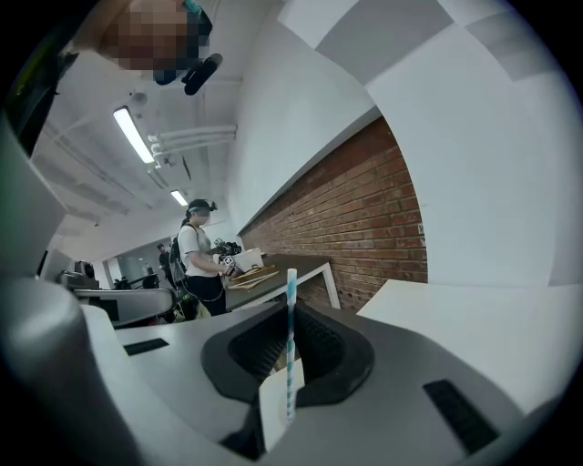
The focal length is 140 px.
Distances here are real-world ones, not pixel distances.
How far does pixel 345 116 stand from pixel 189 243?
1.290 m

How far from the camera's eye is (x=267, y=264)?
1479 mm

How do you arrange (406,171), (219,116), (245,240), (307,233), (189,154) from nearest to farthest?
(406,171)
(307,233)
(219,116)
(189,154)
(245,240)

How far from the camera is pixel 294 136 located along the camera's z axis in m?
0.769

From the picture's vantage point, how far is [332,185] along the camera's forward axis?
2.715ft

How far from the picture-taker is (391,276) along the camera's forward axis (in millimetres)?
631

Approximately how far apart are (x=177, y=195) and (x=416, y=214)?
438.3 cm

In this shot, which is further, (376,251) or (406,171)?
(376,251)

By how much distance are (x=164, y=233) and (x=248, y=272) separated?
4878 mm

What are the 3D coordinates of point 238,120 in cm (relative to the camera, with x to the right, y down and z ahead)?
(-78.1, -161.0, 157.1)

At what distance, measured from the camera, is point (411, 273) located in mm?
534

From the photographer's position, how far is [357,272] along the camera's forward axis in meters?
0.837

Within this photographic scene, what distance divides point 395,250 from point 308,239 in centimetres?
74.9

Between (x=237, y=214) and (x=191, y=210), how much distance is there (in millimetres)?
2261

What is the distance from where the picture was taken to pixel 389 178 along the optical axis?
523 millimetres

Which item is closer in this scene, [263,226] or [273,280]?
[273,280]

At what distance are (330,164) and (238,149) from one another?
176.1 cm

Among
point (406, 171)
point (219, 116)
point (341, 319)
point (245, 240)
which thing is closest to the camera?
point (341, 319)

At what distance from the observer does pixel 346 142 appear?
0.634m

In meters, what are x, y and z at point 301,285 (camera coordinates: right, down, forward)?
(0.103, 0.651, 1.625)

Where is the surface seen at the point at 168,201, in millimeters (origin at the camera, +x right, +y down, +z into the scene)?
(-4400, -1105, 3849)

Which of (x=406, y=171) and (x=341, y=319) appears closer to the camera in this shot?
(x=341, y=319)

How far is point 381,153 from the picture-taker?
1.678 feet
